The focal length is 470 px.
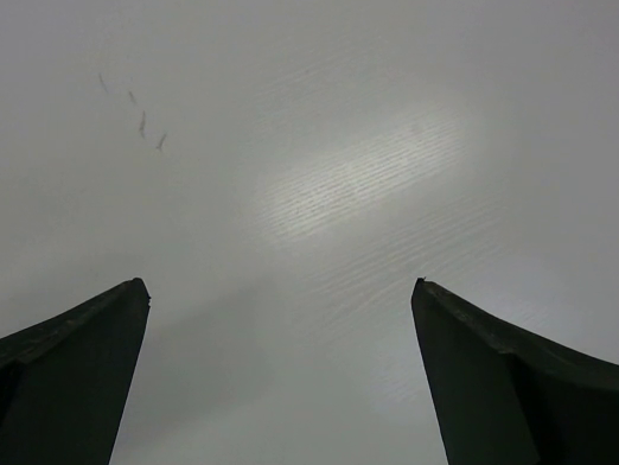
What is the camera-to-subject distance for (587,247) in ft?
1.28

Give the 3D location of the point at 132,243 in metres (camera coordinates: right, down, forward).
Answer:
(-0.124, 0.008, 0.321)

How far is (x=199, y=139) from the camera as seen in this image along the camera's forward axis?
0.33m

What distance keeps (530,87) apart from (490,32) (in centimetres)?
5.5

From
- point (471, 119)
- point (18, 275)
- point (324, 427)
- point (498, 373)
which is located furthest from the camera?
point (471, 119)

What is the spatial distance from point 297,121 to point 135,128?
0.12 metres

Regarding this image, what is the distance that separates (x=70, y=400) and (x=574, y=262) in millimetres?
395

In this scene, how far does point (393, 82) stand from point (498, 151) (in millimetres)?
102

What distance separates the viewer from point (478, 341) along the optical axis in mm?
96

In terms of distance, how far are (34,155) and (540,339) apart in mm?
326

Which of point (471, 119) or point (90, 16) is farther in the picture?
point (471, 119)

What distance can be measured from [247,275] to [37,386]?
0.25 meters

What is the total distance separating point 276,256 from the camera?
1.115 feet

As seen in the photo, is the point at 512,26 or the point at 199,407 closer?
the point at 199,407

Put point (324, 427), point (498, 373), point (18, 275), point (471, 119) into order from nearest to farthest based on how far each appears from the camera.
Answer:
point (498, 373)
point (18, 275)
point (324, 427)
point (471, 119)

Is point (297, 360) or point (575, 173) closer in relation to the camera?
point (297, 360)

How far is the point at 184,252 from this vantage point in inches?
12.89

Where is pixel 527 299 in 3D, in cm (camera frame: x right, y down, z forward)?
(17.6, 5.4, 37.8)

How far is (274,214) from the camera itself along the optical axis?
1.116 ft

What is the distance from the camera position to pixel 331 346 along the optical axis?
34.6cm

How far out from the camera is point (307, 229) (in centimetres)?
34.4

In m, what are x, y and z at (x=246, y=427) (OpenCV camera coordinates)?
(-0.046, 0.141, 0.333)

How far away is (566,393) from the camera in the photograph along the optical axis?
0.07 metres
